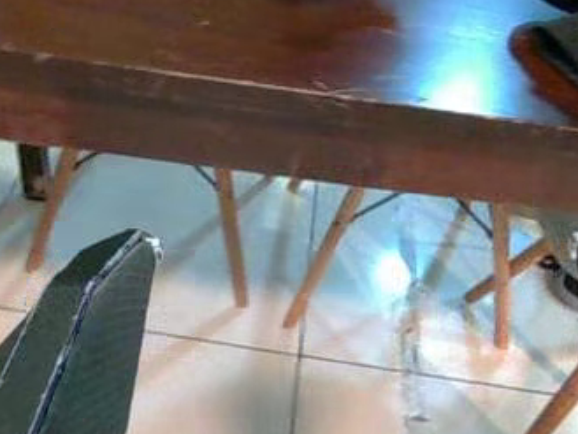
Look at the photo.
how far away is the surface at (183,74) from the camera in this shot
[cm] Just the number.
39.3
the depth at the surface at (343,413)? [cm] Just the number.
103.9
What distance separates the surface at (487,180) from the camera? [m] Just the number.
0.434
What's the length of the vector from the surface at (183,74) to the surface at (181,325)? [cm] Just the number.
76.6
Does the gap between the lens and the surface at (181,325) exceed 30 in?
yes
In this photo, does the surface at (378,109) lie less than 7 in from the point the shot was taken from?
no
